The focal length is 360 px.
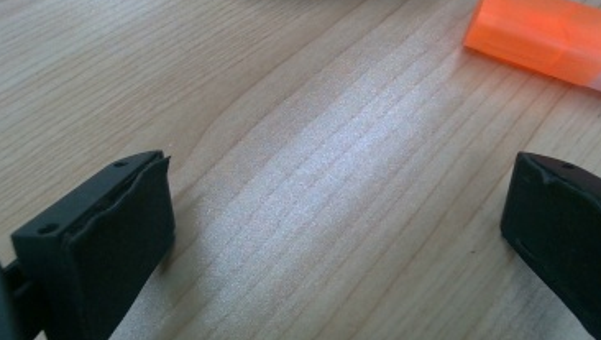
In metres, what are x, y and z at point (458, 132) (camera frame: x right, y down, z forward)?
(0.049, -0.012, 0.109)

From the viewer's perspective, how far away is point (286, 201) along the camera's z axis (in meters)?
0.102

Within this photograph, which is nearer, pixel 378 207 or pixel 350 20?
pixel 378 207

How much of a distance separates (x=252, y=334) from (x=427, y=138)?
0.074 meters

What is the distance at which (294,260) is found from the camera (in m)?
0.095

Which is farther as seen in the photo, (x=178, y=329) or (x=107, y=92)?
(x=107, y=92)

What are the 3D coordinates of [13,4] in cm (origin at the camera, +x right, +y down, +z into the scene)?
(-10.5, -6.1, 13.5)

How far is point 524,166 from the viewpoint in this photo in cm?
7.8

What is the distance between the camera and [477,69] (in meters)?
0.118

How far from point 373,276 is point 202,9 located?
0.110 meters

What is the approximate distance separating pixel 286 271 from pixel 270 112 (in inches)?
1.95

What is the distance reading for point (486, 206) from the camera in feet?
0.325

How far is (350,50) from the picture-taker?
123 millimetres

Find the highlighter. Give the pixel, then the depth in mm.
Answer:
(567, 43), 103 mm

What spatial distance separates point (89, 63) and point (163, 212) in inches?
2.86

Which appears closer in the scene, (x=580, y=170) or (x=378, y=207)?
(x=580, y=170)

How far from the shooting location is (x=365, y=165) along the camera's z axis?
0.105m

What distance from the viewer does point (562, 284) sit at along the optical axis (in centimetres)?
7.0
